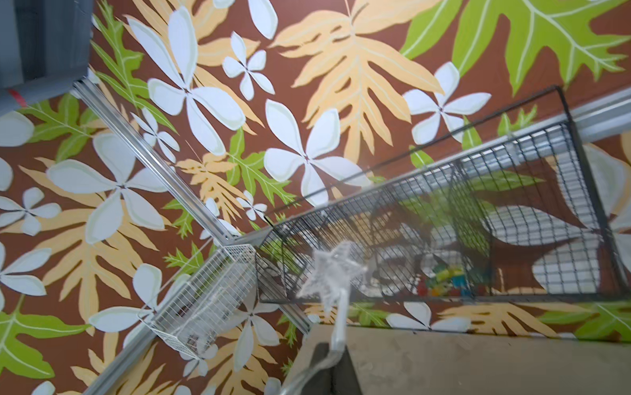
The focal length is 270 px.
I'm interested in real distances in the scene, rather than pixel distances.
dist the spot at <122, 16> to the spot at <557, 128>: 0.70 m
farther from viewpoint the spot at <284, 61> vs the spot at <106, 221>: the spot at <106, 221>
the spot at <122, 16> range from camera: 0.52 m
estimated depth of the spot at <586, 124>: 0.26 m
